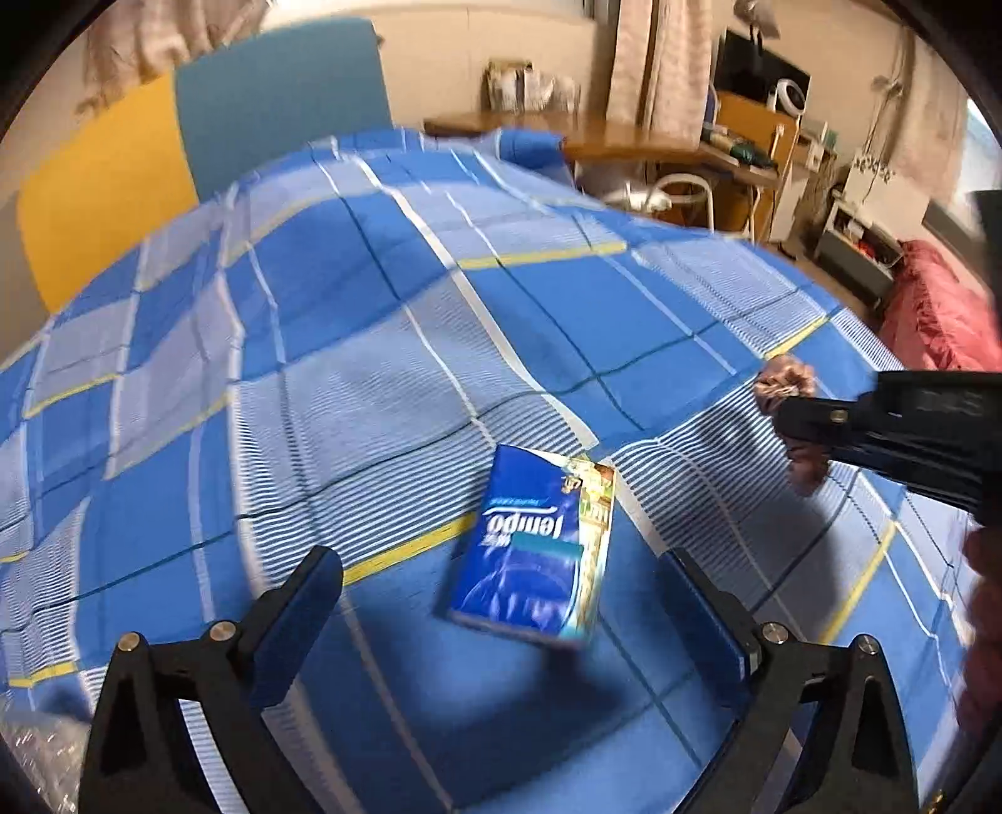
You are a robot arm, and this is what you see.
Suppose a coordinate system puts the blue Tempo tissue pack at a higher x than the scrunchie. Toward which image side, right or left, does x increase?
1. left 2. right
1

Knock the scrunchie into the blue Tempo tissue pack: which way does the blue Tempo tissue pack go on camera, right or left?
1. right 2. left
2

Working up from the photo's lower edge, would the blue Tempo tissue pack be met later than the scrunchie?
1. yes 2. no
2

